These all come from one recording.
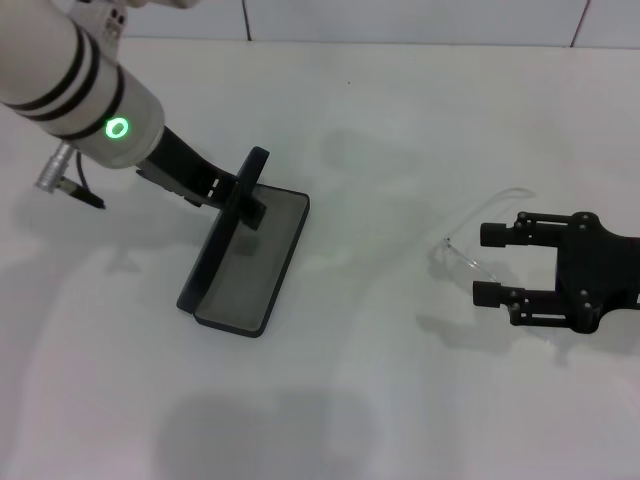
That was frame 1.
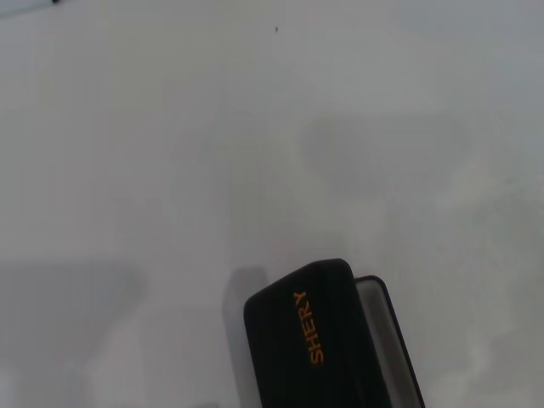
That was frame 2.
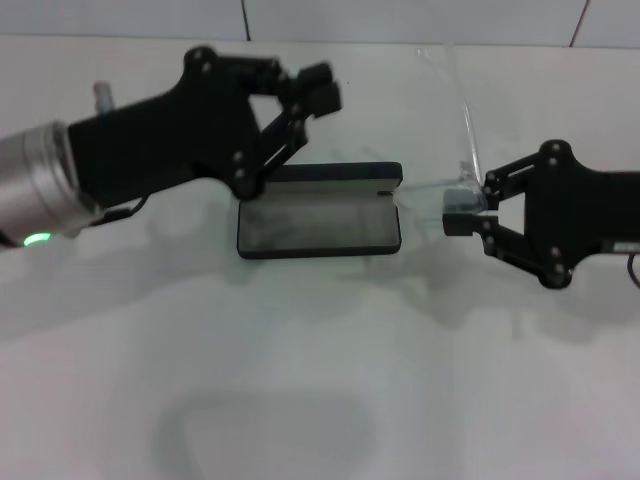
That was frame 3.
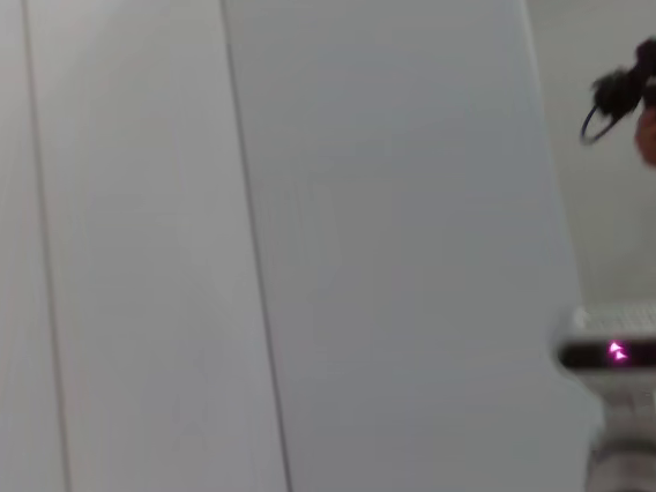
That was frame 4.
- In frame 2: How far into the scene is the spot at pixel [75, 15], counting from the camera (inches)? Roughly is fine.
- The camera is 17 inches from the spot at pixel [75, 15].
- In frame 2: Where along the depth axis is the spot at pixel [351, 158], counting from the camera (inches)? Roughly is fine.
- 16 inches from the camera.
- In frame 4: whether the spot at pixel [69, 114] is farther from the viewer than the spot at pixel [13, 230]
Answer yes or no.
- Yes
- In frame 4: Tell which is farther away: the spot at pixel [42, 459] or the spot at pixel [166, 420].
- The spot at pixel [166, 420] is the farther one.
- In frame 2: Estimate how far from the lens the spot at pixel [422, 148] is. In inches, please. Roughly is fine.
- It's roughly 16 inches from the lens.
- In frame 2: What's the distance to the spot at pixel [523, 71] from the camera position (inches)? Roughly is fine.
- It's 17 inches away.
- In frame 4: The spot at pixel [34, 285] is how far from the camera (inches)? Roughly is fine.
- Depth: 21 inches.
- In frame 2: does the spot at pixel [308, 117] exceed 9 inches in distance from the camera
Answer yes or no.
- Yes
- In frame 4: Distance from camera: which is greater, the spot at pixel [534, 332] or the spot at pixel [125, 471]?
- I think the spot at pixel [534, 332].
